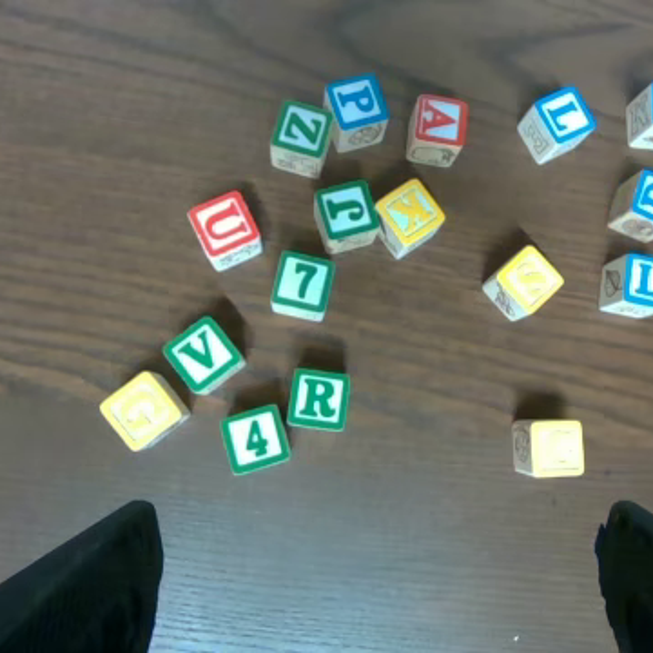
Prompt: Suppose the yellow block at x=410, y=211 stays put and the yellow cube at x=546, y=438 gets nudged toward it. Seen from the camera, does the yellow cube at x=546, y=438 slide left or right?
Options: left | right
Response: left

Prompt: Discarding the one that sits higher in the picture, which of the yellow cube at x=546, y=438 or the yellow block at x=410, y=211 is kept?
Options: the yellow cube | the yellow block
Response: the yellow cube

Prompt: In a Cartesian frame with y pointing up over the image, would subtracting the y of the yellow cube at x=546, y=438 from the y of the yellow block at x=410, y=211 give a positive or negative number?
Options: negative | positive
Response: positive

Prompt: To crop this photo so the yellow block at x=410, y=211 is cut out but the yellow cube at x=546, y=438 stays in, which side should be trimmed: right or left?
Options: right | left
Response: left

